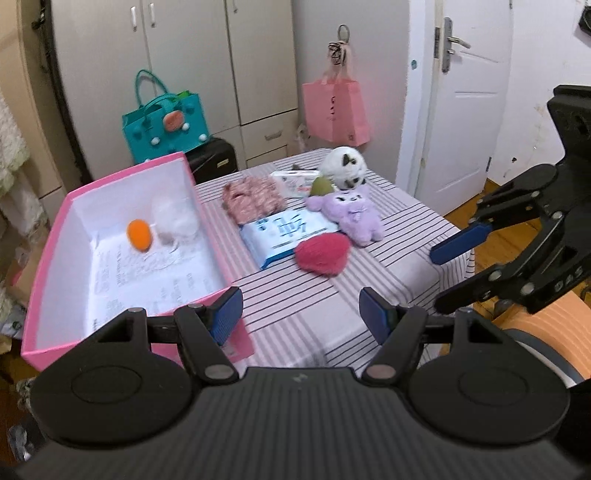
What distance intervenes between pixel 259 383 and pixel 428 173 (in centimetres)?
121.0

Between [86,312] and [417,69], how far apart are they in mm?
1085

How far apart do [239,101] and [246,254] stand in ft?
3.30

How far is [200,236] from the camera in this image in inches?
15.17

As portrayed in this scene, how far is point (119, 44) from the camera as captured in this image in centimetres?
67.3

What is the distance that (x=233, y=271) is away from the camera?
0.34 meters

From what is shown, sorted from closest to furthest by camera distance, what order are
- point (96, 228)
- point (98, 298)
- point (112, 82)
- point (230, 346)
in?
point (230, 346), point (98, 298), point (96, 228), point (112, 82)

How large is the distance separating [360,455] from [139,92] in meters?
1.15

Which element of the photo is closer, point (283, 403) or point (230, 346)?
point (283, 403)

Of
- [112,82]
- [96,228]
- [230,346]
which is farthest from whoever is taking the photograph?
[112,82]

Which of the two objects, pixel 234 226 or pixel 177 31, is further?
pixel 177 31

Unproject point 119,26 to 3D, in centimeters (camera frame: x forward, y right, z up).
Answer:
(62.8, -64.5, 72.8)

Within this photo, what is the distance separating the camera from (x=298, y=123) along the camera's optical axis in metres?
1.41

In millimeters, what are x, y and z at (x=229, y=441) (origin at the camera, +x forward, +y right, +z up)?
(36, -12, -37)

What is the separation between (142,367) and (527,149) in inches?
74.11

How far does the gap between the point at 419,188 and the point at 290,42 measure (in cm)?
92.2

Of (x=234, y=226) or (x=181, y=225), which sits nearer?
(x=181, y=225)

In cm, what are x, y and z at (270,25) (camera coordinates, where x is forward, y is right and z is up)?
(101.0, -12.4, 92.9)

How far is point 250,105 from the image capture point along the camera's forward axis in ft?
3.89

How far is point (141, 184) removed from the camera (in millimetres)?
371

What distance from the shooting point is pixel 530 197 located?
0.502ft

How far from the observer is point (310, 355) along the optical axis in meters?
0.25

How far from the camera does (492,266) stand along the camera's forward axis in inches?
5.51
